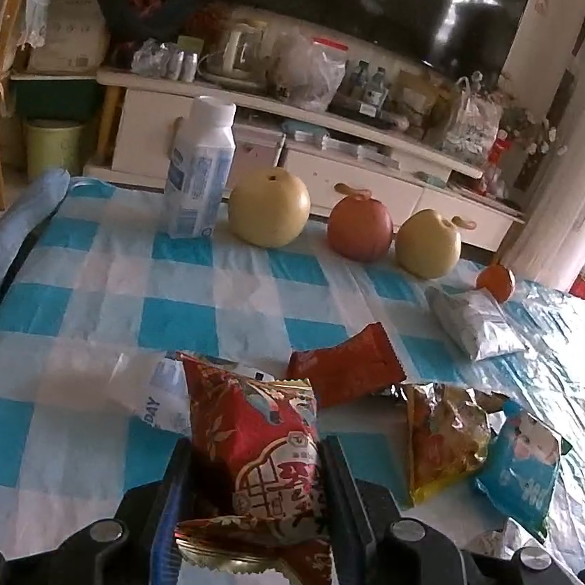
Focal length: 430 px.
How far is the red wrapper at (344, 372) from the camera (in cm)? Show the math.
Physical size ≈ 3.8 cm
Edge pixels: (334, 345), (354, 400)
Apparent size = √((354 − 334)² + (400 − 345)²) = 59 px
Depth = focal length × physical size ÷ apparent size = 430 × 3.8 ÷ 59 = 27.7 cm
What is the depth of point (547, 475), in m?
0.24
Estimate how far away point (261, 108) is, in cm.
121.3
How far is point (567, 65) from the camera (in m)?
1.33
